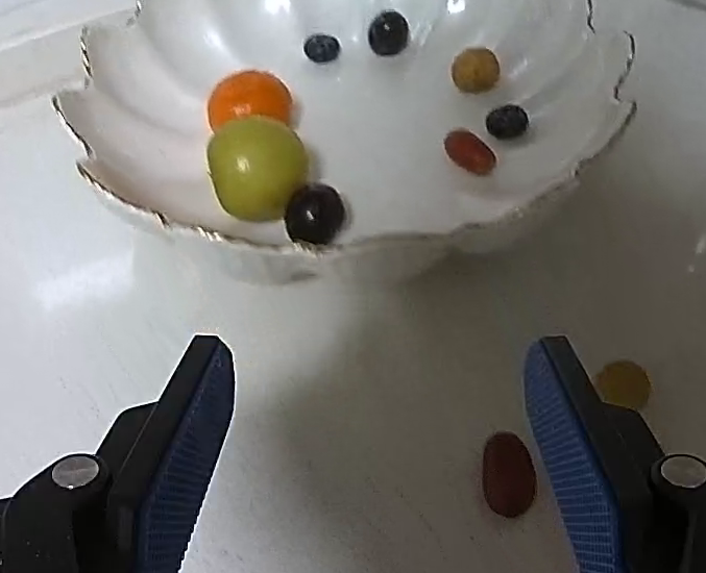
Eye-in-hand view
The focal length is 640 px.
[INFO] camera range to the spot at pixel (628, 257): 11.2in.
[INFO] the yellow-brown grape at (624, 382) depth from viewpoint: 8.9in.
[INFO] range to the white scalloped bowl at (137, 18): 13.2in.
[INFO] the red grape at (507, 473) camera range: 8.4in.
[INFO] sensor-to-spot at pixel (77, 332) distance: 10.9in.
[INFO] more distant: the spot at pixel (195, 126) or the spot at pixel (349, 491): The spot at pixel (195, 126).
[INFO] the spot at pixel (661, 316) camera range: 10.4in.
